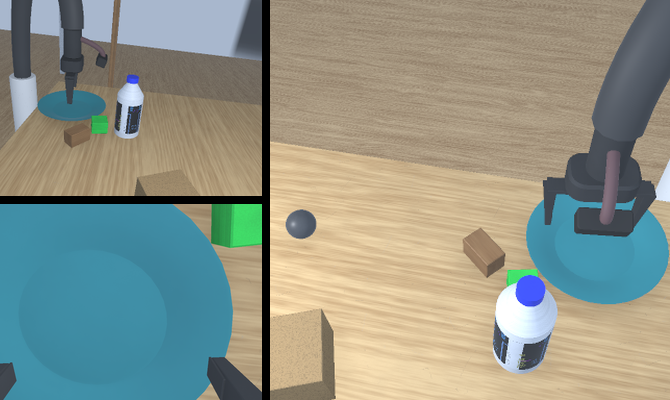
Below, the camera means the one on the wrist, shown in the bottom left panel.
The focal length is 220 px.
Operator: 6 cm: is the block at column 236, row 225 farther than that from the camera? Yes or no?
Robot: Yes
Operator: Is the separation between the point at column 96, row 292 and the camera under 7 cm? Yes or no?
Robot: No
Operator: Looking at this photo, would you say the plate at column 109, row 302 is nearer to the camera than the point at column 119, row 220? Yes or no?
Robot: No
